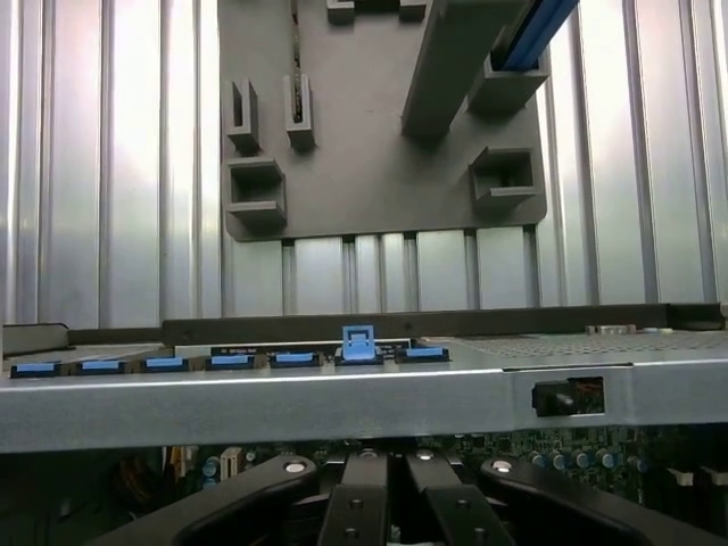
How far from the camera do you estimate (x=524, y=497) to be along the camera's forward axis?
92 mm

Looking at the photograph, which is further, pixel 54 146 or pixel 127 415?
pixel 54 146

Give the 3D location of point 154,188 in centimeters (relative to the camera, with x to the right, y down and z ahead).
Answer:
(-14.0, -6.1, 29.9)

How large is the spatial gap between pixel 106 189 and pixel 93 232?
0.030m

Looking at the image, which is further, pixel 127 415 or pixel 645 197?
pixel 645 197

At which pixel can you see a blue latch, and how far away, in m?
[357, 342], 0.158 m

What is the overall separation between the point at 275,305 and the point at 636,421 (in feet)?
0.709

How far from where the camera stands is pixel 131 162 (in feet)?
0.984

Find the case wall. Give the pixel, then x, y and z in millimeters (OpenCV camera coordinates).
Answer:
[341, 405], at (-6, 34, 119)

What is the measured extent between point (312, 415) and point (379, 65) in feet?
0.849

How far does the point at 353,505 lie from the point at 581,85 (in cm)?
32.4

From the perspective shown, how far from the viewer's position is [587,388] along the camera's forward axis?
0.397 ft

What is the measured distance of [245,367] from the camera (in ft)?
0.459

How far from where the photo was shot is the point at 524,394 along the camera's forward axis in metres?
0.120

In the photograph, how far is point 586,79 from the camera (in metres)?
0.308

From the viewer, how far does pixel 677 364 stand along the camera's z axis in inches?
4.78

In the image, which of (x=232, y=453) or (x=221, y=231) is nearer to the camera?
(x=232, y=453)

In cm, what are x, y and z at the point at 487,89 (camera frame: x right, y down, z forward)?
(7.7, -11.7, 27.6)

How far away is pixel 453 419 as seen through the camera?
119mm
